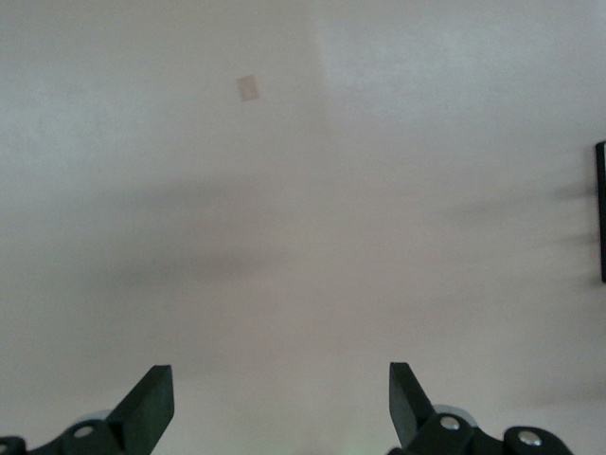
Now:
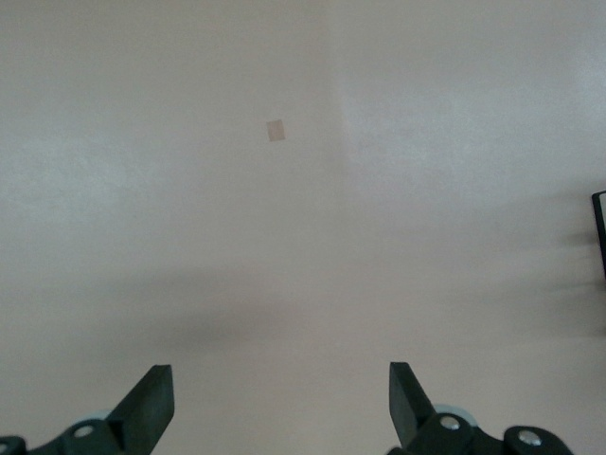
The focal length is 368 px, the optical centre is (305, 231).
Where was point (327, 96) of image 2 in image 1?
[303, 43]
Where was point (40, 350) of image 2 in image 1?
[30, 332]
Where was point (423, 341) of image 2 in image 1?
[414, 301]
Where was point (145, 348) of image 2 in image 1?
[136, 324]
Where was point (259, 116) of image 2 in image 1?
[228, 72]
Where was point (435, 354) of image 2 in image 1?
[425, 313]
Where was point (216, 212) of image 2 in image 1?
[191, 185]
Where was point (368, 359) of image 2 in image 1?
[360, 321]
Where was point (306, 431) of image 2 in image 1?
[302, 388]
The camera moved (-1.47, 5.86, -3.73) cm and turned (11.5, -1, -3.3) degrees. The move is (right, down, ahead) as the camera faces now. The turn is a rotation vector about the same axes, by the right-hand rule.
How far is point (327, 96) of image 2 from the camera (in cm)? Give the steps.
Match in image 1: (303, 43)
Lens distortion: small
With the camera's turn undone = (303, 43) rotated by (-11.5, 1, 3.3) degrees = (317, 129)
Disparity in y = 129 - 96 = 33 px
Pixels from centre = 129 - 231 = -102 px
Depth = (focal length * move down - pixels from centre * move ahead) / disparity = (368 * 5.86 - (-102) * (-3.73)) / 33 = (2156.48 - 380.46) / 33 = 1776.02 / 33 = 53.8 cm
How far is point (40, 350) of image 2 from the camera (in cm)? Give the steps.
Match in image 1: (30, 332)
Lens distortion: small
With the camera's turn undone = (30, 332) rotated by (-11.5, 1, 3.3) degrees = (12, 398)
Disparity in y = 398 - 350 = 48 px
Pixels from centre = 398 - 231 = 167 px
Depth = (focal length * move down - pixels from centre * move ahead) / disparity = (368 * 5.86 - 167 * (-3.73)) / 48 = (2156.48 - (-622.91)) / 48 = 2779.39 / 48 = 57.9 cm
